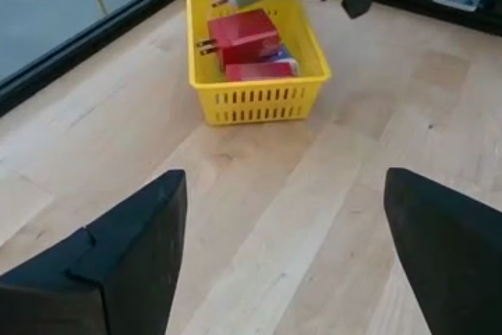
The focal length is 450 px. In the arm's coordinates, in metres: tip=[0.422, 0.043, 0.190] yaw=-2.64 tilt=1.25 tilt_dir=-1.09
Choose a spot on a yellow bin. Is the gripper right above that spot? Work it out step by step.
Yellow bin: at (271, 99)
Going straight down, the gripper lands: below the image
Error right in the image ≈ 0.020 m
Error up in the image ≈ 0.219 m
Image right, in the arm's axes = (cos(yaw), sin(yaw)) = (cos(-2.64), sin(-2.64)) = (-0.877, -0.481)
Image up, in the arm's axes = (-sin(yaw), cos(yaw)) = (0.481, -0.877)
Move = error right · image right + error up · image up = 0.020 · (-0.877, -0.481) + 0.219 · (0.481, -0.877) = (0.088, -0.202) m
Target = tip + move = (0.422, 0.043) + (0.088, -0.202) = (0.510, -0.159) m
Length of the move = √(0.088² + (-0.202)²) = 0.220 m
Lined up (within 0.02 m)? 0.220 ≥ 0.02, so no
